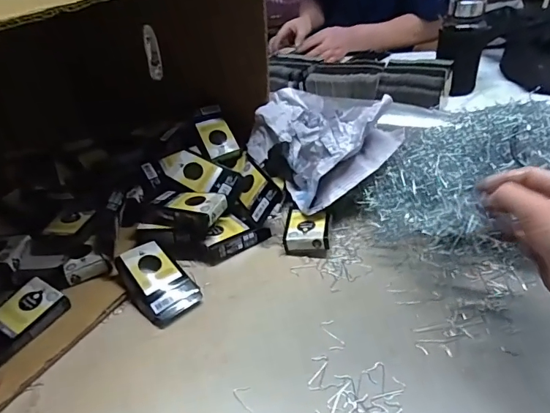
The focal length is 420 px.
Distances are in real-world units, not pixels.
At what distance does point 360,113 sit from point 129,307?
39.3 centimetres

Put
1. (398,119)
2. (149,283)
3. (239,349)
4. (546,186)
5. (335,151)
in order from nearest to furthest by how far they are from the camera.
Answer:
(546,186) < (239,349) < (149,283) < (335,151) < (398,119)

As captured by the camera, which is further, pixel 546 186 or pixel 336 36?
pixel 336 36

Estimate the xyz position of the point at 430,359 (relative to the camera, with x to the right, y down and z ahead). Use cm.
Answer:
(14.6, 14.4, 40.3)

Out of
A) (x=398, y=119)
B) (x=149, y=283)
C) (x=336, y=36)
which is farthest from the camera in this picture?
(x=336, y=36)

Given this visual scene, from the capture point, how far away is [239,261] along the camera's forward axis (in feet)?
1.710

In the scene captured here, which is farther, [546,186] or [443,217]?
[443,217]

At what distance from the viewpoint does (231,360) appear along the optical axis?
0.410m

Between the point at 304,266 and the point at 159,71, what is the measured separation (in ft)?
1.380

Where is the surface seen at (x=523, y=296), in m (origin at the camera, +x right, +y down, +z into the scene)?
(0.260, 0.094, 0.454)

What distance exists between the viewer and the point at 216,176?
1.845ft

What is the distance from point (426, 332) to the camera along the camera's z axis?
1.394ft

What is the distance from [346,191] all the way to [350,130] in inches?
4.01

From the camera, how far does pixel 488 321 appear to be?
432 mm

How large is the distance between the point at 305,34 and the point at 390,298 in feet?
2.733

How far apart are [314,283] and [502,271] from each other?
0.211 metres

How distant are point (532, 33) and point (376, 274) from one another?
68.6 cm

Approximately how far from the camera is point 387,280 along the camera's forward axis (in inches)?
18.96

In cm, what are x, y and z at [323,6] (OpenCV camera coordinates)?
(13.6, -56.0, 119.6)

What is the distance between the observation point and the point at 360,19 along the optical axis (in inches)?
45.61

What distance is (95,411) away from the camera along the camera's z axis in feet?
1.245

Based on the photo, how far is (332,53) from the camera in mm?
1081

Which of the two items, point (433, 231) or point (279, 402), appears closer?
point (279, 402)
